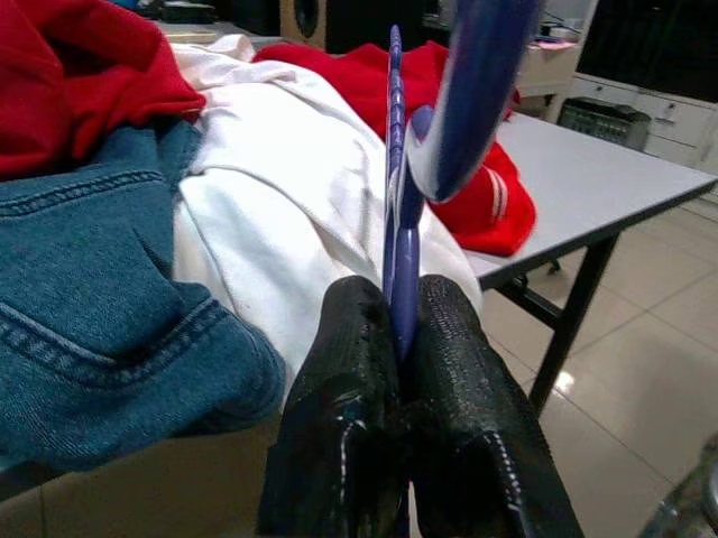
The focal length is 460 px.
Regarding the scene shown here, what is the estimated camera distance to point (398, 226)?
83 mm

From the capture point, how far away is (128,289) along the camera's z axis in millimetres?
155

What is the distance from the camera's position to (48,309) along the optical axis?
0.474 ft

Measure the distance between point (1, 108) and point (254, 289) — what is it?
0.147 m

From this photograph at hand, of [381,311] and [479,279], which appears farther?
[479,279]

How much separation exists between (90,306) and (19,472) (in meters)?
0.080

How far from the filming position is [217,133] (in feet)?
0.901

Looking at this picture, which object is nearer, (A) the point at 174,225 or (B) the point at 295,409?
(B) the point at 295,409

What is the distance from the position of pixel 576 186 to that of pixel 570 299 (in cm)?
29.5

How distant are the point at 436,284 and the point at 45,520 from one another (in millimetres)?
1050

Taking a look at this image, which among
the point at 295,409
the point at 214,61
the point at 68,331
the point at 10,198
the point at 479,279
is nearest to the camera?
the point at 295,409

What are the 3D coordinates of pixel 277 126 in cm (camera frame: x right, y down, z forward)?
(-5.1, -8.8, 28.8)

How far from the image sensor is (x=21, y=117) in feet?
0.714

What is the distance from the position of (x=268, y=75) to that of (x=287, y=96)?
38mm

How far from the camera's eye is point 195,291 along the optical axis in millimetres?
176

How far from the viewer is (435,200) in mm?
61

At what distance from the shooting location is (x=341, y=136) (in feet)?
0.979

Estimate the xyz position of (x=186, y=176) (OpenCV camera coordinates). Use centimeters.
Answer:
(-9.8, -5.0, 25.8)

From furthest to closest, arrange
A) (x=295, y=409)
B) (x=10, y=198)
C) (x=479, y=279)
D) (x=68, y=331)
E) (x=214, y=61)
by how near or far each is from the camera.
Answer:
(x=214, y=61)
(x=479, y=279)
(x=10, y=198)
(x=68, y=331)
(x=295, y=409)

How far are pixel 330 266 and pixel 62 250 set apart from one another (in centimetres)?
11.1

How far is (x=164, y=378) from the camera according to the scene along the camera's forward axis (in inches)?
6.06

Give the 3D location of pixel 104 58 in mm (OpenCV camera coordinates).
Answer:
(-148, -120, 262)

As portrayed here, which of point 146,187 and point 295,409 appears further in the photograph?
point 146,187
